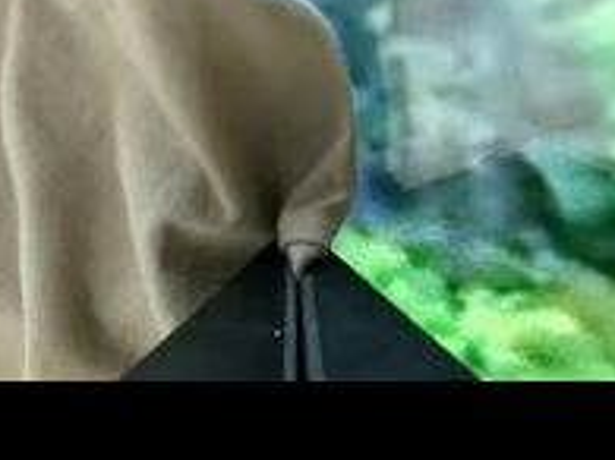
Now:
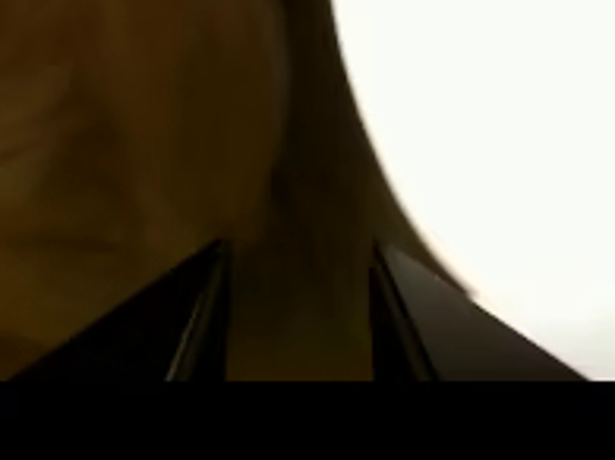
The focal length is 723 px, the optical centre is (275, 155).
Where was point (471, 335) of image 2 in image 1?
on the gripper
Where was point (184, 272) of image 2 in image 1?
on the gripper
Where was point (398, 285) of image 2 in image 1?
on the gripper
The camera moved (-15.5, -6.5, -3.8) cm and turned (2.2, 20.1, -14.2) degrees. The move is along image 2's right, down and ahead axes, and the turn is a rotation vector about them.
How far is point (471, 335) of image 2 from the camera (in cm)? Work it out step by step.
In image 1: it moves with the camera, so can't triangulate
Depth: about 11.6 cm
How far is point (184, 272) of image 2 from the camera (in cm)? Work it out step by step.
In image 1: it moves with the camera, so can't triangulate
Depth: about 14.0 cm
